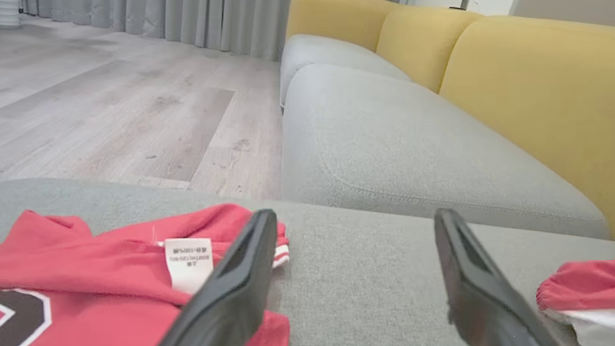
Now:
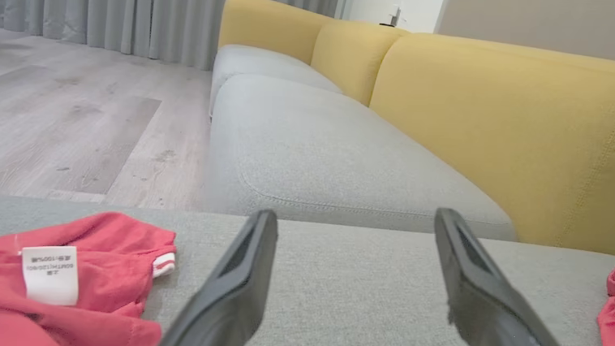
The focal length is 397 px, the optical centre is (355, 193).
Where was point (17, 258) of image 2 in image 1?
[157, 249]
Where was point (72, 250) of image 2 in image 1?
[207, 242]
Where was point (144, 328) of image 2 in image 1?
[275, 321]
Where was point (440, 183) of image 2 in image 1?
[525, 176]
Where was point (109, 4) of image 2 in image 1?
out of view
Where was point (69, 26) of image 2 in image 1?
[149, 21]
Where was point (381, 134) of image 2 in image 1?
[458, 123]
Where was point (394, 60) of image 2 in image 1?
[467, 45]
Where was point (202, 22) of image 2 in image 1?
[270, 13]
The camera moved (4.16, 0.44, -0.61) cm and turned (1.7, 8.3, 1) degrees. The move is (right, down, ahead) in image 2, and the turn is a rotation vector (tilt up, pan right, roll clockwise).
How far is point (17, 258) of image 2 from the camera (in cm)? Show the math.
Match in image 1: (157, 249)
Lens distortion: too large to triangulate
Depth by eye ≈ 22.0 cm
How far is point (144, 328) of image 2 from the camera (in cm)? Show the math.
Match in image 1: (275, 321)
Lens distortion: small
With the camera's turn undone = (275, 321) rotated by (-1.7, -8.3, -1) degrees = (214, 342)
Shift in x = 214 - 144 = 70 px
Pixels from centre = 214 - 355 = -141 px
Depth = (focal length * move right - pixels from centre * move ahead) / shift = (397 * 4.16 - (-141) * (-0.61)) / 70 = (1651.52 - 86.01) / 70 = 1565.51 / 70 = 22.4 cm
